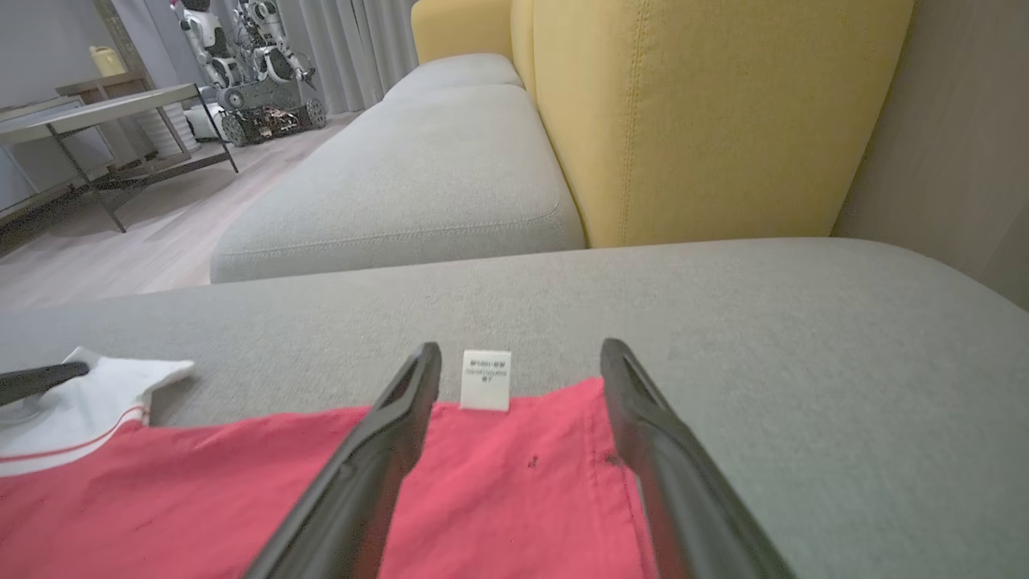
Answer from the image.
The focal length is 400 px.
### How broad is the small white care tag (m)? Format: JSON
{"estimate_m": 0.026}

### How far away does the small white care tag sit from the point where this was shot (m)? Format: JSON
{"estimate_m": 0.213}

